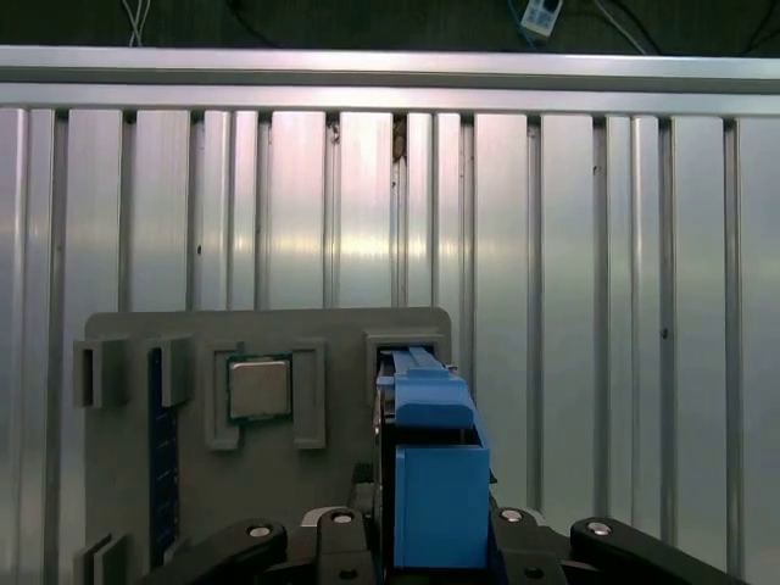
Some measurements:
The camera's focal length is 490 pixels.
### Suppose a sheet of paper hides the photo's left half. Would most of the blue strip be hidden?
yes

### If this photo were printed and then turned round through a full circle, which side would the blue strip be on, left or right?
left

### Is it wrong to say the small square chip at [261, 388] isn't to the right of the blue carrier?
no

### Which way should a wrist camera swing, right or left, to re-center its view from the small square chip at [261, 388] to the blue carrier?
right

